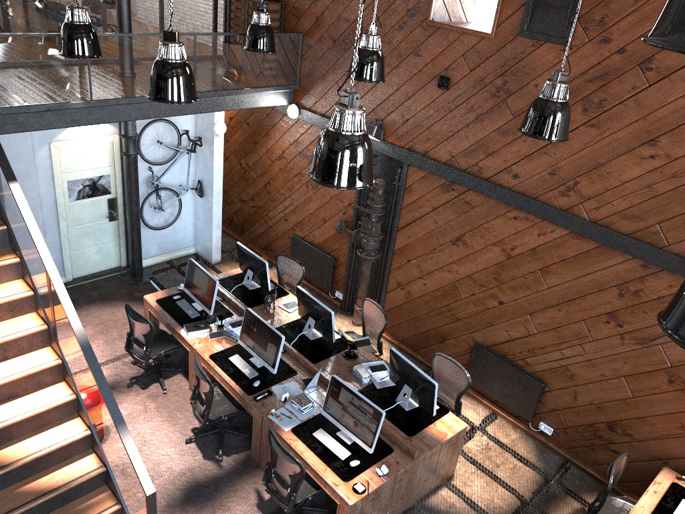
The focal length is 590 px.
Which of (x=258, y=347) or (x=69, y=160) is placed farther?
(x=69, y=160)

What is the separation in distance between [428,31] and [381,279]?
3494 millimetres

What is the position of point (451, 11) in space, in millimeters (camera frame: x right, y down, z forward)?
(1335, -2993, 7242)

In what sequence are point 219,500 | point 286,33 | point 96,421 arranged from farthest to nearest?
point 286,33 > point 219,500 > point 96,421

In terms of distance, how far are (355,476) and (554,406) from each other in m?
2.90

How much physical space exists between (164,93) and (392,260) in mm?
4348

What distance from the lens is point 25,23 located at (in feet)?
25.5

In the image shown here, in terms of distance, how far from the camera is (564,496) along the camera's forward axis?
6.65 meters

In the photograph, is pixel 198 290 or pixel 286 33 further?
pixel 286 33

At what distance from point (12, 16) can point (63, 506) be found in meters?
6.13

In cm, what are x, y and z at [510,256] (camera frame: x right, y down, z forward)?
(200, 0, 706)

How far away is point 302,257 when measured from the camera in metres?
9.84

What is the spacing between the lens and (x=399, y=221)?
821cm

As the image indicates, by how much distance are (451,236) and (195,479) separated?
13.7ft

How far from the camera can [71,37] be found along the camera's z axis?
611cm

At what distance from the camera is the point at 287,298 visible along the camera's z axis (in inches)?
325

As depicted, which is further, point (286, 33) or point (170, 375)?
point (286, 33)

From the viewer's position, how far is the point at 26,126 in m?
6.62

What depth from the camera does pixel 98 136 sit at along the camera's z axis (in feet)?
28.6

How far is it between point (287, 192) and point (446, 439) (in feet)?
16.8

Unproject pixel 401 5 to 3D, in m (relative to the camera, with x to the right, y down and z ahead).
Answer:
(0.72, -3.09, 7.29)

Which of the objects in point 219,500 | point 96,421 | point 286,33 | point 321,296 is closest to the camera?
point 96,421

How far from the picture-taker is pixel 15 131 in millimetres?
6564
